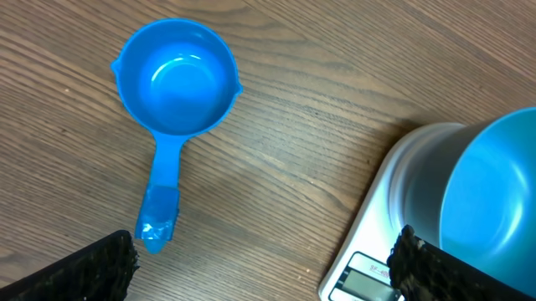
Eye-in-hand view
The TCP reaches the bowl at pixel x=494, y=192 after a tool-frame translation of 8.7 inches to the right, 3.2 inches down and 5.8 inches forward.
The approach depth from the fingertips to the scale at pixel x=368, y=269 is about 4.4 inches.
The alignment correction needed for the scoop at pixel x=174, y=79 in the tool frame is 3.3 inches to the left and 0.9 inches up.
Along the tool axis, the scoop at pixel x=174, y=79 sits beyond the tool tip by 6.9 inches.
